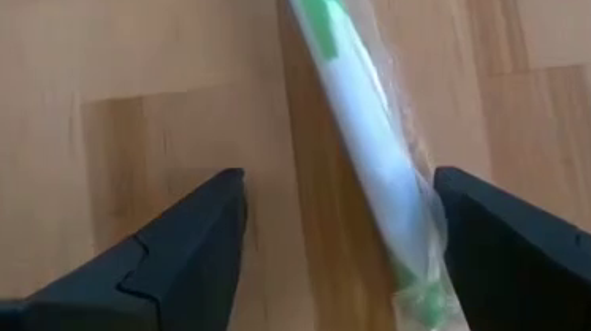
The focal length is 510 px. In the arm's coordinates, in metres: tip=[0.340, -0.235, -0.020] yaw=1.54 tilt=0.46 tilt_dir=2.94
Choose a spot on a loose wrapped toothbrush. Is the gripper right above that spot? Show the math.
Loose wrapped toothbrush: pixel (328, 65)
Where the gripper would land: (347, 185)
Offset right in the picture ~ -0.008 m
Offset up in the picture ~ 0.022 m
Picture right, in the arm's axes = (cos(yaw), sin(yaw)) = (cos(1.54), sin(1.54)) = (0.031, 1.000)
Picture up, in the arm's axes = (-sin(yaw), cos(yaw)) = (-1.000, 0.031)
Move = offset right * picture right + offset up * picture up = -0.008 * (0.031, 1.000) + 0.022 * (-1.000, 0.031) = (-0.022, -0.007) m
New position = tip + move = (0.340, -0.235) + (-0.022, -0.007) = (0.318, -0.242) m
Distance to move = sqrt((-0.022)**2 + (-0.007)**2) = 0.023 m
Lined up (within 0.02 m)? 0.023 >= 0.02, so no
